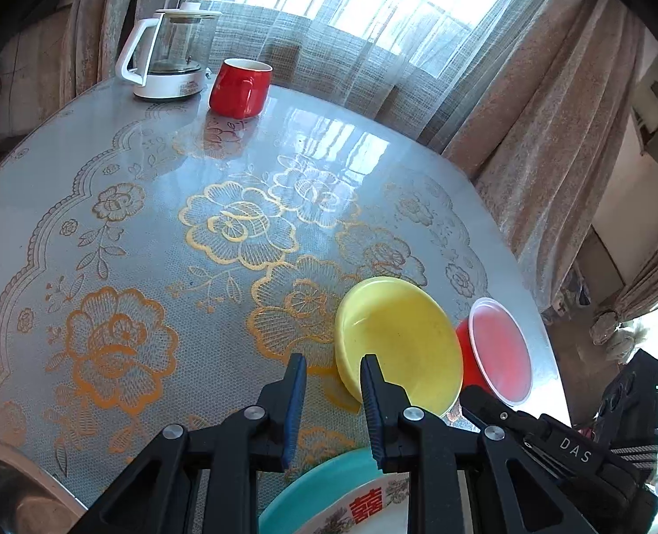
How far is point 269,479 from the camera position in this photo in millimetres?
126

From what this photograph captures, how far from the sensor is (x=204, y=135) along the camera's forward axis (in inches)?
11.93

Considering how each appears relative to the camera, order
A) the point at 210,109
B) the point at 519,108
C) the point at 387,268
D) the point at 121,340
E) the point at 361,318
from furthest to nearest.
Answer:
the point at 519,108
the point at 210,109
the point at 387,268
the point at 361,318
the point at 121,340

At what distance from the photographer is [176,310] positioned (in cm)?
16.8

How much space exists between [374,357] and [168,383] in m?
0.129

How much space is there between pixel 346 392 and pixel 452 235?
0.322 m

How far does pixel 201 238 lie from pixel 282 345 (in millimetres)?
113

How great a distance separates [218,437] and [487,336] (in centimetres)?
28.8

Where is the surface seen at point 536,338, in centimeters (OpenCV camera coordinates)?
(36.7, 11.8, 36.1)

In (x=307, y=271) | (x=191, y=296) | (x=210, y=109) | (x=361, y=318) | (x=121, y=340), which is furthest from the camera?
(x=210, y=109)

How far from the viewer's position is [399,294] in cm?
21.5

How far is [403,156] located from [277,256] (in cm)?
42.2

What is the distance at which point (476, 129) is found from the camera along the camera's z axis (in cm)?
71.0

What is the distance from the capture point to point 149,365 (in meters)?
0.138

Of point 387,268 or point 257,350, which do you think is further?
point 387,268

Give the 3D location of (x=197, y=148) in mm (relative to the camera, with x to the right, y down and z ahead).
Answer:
(-160, -149, 281)

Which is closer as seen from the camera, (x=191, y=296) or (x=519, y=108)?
(x=191, y=296)

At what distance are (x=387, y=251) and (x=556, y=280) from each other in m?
1.349

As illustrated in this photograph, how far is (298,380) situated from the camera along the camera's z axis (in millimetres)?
98

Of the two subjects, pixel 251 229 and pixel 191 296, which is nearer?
pixel 191 296

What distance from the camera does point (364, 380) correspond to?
95 millimetres

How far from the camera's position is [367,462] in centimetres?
13.1

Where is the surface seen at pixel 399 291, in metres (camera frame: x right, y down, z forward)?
(0.057, 0.020, 0.214)
